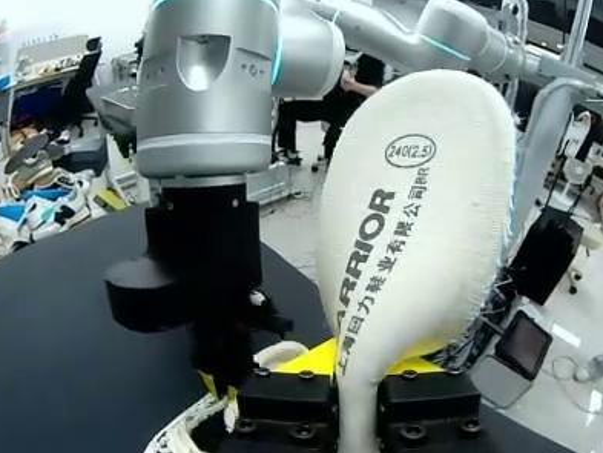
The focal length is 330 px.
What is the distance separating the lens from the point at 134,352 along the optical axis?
1.237 ft

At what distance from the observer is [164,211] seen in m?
0.20

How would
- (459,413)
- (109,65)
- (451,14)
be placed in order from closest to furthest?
(459,413) → (451,14) → (109,65)

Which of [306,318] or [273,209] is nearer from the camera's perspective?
[306,318]

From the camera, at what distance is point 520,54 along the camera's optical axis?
2.087 ft

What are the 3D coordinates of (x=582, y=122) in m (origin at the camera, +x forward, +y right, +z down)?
(0.658, 0.818, -0.322)

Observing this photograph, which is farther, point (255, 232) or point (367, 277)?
point (255, 232)

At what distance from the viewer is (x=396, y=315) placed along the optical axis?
0.275ft

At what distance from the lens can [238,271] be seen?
219 millimetres

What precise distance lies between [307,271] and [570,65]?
151.1 centimetres

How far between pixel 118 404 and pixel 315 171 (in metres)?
2.55

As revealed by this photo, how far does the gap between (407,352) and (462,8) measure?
590 mm

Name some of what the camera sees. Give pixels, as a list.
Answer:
- shoe (181, 450)

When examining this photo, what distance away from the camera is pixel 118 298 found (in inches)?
6.45

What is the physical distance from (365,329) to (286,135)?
100.66 inches

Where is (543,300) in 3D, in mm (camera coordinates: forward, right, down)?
(1183, 1120, 359)

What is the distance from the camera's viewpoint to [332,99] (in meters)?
2.14

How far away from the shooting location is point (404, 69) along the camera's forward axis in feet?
1.74
